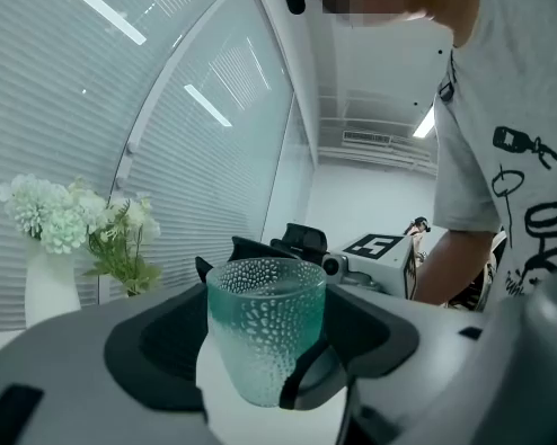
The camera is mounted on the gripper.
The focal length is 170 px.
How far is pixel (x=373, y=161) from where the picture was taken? 325.4 centimetres
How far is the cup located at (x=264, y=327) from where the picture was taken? 7.5 centimetres
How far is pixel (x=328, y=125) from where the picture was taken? 320.2 centimetres
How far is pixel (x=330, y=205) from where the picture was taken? 346.4 centimetres
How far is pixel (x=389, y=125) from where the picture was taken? 268.5 centimetres
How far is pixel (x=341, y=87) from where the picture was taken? 223.7 centimetres
